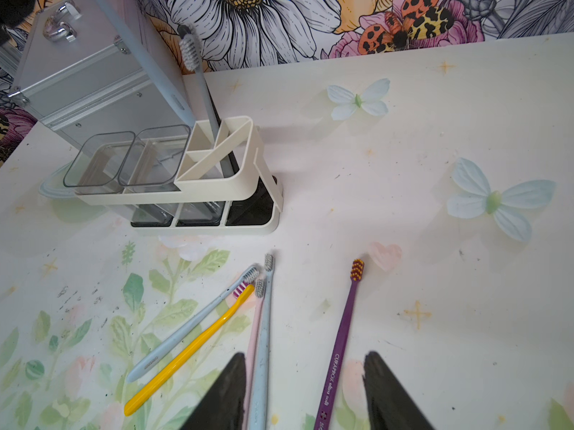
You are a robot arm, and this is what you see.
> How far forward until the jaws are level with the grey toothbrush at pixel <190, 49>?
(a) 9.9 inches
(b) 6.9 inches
b
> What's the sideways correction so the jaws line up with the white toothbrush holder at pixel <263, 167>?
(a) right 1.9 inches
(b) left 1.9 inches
b
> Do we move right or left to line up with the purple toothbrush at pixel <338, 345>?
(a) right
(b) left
a
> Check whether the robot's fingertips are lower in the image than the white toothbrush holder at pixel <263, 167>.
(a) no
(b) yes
b
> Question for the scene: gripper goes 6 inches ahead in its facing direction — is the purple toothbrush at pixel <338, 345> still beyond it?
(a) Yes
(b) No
b
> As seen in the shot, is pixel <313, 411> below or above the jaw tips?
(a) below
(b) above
a
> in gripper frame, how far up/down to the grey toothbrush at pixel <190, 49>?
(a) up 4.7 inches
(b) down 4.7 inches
a
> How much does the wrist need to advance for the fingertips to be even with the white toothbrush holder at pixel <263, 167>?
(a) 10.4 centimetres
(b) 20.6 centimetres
b
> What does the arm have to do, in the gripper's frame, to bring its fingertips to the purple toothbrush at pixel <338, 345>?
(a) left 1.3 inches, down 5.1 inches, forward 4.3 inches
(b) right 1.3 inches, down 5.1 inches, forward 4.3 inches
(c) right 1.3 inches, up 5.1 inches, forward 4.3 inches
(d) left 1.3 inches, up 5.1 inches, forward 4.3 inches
b
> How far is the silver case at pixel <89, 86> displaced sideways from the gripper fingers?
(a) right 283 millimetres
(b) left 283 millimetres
b
